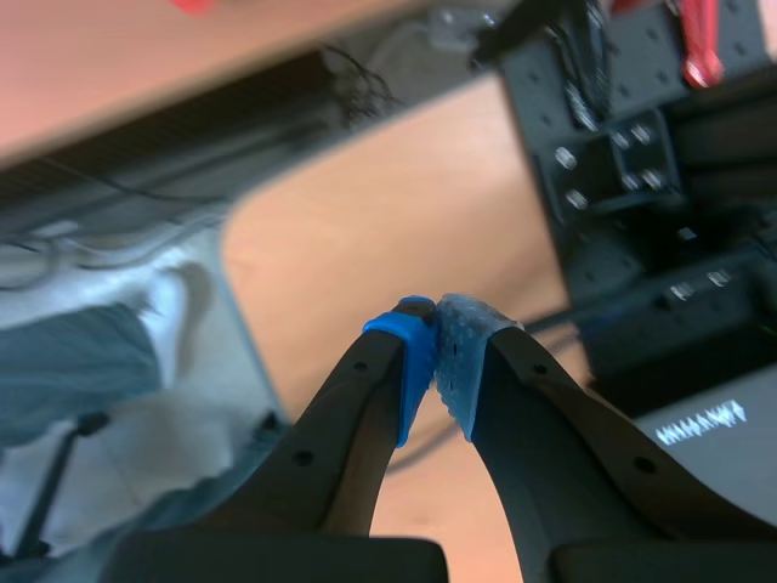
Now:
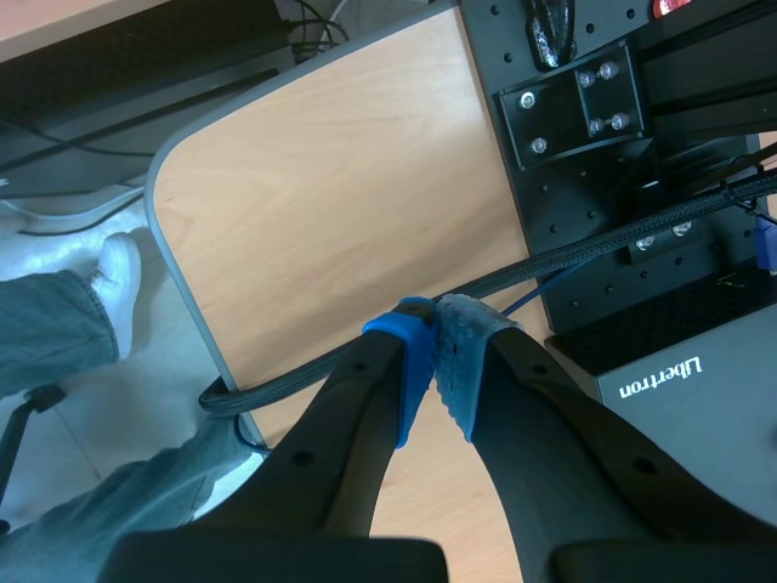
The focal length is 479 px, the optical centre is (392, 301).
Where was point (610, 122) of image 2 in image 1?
[645, 179]
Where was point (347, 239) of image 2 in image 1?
[395, 285]
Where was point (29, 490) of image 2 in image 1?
[71, 513]
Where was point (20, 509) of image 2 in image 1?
[63, 532]
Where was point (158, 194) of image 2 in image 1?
[225, 244]
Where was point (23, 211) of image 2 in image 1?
[82, 247]
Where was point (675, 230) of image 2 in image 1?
[714, 280]
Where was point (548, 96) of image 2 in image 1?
[584, 153]
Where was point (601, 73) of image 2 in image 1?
[635, 134]
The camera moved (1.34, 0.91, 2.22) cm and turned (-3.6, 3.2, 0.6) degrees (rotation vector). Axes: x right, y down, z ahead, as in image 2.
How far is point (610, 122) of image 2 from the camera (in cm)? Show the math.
Same point in image 1: (645, 179)
Lens distortion: small
Without the rotation = (645, 179) rotated by (3.6, -3.2, -0.6) degrees = (614, 148)
Disparity in y = 148 - 122 = 26 px
Pixels from centre = 148 - 301 = -153 px
Depth = (focal length * move down - pixels from centre * move ahead) / disparity = (479 * 0.91 - (-153) * 2.22) / 26 = (435.89 - (-339.66)) / 26 = 775.55 / 26 = 29.8 cm
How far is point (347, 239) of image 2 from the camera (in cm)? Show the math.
Same point in image 1: (395, 285)
Lens distortion: small
Without the rotation = (395, 285) rotated by (3.6, -3.2, -0.6) degrees = (368, 255)
Disparity in x = 368 - 347 = 21 px
Pixels from centre = 368 - 392 = -24 px
Depth = (focal length * move right - pixels from centre * move ahead) / disparity = (479 * 1.34 - (-24) * 2.22) / 21 = (641.86 - (-53.28)) / 21 = 695.14 / 21 = 33.1 cm
